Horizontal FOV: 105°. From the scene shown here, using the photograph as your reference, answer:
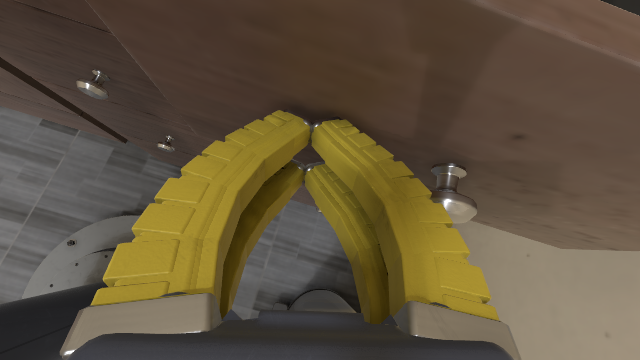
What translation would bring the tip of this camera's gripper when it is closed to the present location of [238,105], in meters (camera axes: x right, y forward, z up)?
(-0.042, 0.007, 0.028)

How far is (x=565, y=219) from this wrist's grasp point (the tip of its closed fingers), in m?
0.19

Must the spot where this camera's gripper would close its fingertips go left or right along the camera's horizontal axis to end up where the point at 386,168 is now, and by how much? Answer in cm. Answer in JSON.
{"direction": "right", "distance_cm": 3.5}

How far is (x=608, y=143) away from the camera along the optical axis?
0.10 meters

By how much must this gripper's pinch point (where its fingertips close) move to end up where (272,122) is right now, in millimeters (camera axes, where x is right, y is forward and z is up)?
(-15, -28, 10)

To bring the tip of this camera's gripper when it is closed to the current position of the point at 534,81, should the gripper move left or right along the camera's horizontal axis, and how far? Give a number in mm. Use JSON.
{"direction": "right", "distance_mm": 76}

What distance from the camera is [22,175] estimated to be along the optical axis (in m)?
0.86

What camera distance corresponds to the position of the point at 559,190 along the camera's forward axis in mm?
143

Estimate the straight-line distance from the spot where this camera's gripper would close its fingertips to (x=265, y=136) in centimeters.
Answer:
4.0

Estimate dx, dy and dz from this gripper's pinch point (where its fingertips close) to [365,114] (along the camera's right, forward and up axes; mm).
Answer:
(30, -21, 15)

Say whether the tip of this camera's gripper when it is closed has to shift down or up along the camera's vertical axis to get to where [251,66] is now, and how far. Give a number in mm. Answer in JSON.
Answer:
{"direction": "up", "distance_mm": 34}

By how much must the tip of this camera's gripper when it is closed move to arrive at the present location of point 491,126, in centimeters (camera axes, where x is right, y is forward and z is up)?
(8.1, -3.9, 0.6)

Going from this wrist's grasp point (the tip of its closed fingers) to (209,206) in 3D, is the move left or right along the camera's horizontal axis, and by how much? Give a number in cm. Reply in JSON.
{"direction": "left", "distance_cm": 2.6}

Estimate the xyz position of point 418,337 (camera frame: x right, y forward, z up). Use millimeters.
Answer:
(22, 55, -35)

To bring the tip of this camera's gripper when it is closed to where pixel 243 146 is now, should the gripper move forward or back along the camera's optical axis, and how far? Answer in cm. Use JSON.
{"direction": "back", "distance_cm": 4.5}

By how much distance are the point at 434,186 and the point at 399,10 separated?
146mm

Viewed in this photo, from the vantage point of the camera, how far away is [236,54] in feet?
0.35

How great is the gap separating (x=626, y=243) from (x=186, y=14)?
1.062ft

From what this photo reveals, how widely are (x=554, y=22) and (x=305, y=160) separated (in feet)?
0.55
